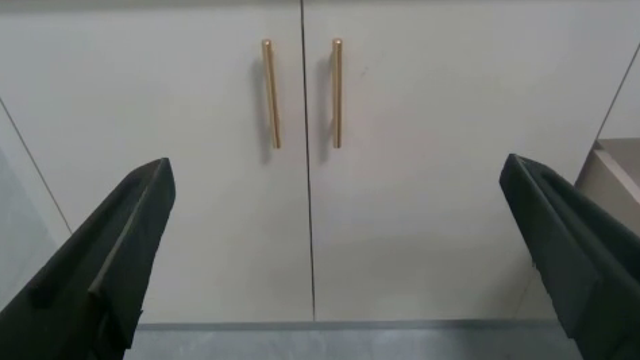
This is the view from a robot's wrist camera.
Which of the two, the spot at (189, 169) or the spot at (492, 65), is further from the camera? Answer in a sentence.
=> The spot at (189, 169) is deeper.
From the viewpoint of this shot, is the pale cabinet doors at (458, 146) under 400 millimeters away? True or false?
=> false
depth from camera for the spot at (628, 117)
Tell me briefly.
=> Somewhere near 579 millimeters.
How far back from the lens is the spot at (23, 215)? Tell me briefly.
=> About 633 millimeters.
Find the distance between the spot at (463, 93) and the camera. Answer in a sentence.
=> The depth is 552 millimeters.
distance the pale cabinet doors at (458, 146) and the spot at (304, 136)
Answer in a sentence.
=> They're about 210 millimeters apart.
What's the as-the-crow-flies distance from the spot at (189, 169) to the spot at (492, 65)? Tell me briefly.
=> Straight line: 418 millimeters.
